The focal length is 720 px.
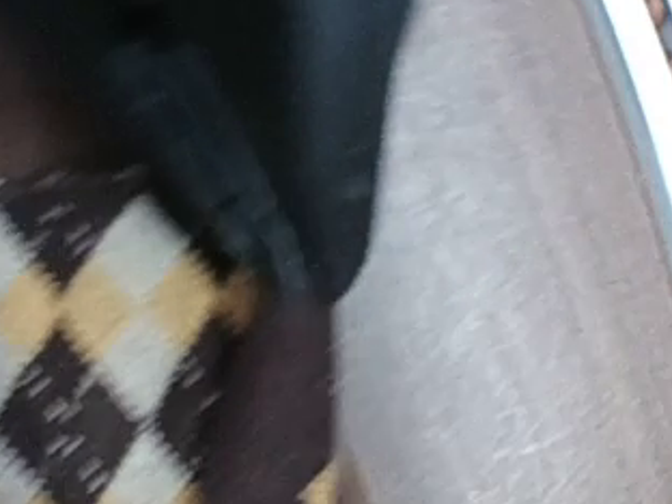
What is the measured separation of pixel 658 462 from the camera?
0.460ft

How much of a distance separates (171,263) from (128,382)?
0.021 meters

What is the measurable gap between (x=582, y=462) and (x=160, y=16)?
115mm

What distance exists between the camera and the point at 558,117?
14.0 cm

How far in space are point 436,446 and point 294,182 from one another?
2.58 inches

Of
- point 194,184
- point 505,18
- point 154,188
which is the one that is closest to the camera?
point 194,184

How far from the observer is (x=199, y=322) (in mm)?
120

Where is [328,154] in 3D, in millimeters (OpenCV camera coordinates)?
(-1, -12, 91)

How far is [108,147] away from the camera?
0.125 metres

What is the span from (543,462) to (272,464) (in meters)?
0.054

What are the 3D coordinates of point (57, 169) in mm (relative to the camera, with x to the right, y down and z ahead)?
(-50, -15, 123)

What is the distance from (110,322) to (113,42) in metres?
0.053

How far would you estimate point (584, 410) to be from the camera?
138mm

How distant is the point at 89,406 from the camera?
0.379 feet

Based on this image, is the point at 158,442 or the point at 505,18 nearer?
the point at 158,442

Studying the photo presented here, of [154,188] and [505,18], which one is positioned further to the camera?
[505,18]

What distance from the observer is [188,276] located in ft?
0.393

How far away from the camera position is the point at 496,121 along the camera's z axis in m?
0.138

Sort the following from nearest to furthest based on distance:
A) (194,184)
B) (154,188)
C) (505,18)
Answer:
(194,184), (154,188), (505,18)

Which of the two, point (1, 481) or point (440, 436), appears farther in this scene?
point (440, 436)

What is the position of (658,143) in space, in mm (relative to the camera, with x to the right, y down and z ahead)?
(69, -23, 144)

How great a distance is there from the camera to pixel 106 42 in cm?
7.9

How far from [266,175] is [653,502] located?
0.110 metres
